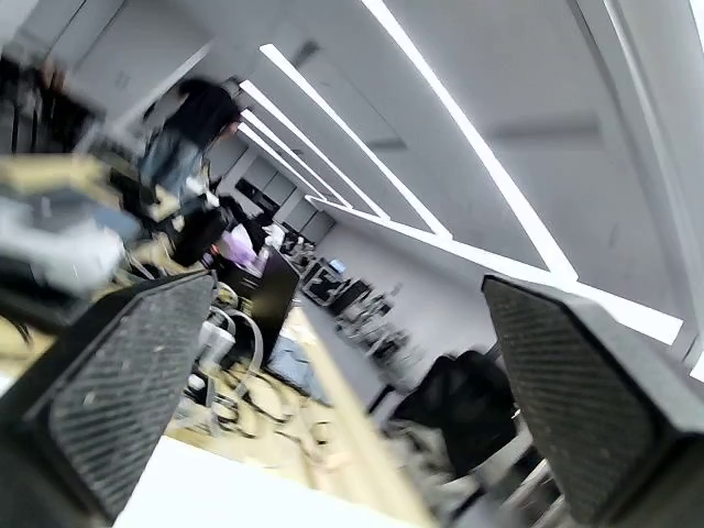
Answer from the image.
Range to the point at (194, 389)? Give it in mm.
450 mm from the camera.
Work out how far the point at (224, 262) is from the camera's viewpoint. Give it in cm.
Depth: 112.4 cm.
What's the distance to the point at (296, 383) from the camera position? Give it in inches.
That's 32.3 in.
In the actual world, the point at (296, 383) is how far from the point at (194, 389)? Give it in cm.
They're about 39.5 cm apart.
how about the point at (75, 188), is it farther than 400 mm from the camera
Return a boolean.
True
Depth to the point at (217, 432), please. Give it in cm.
It's roughly 47.4 cm from the lens.
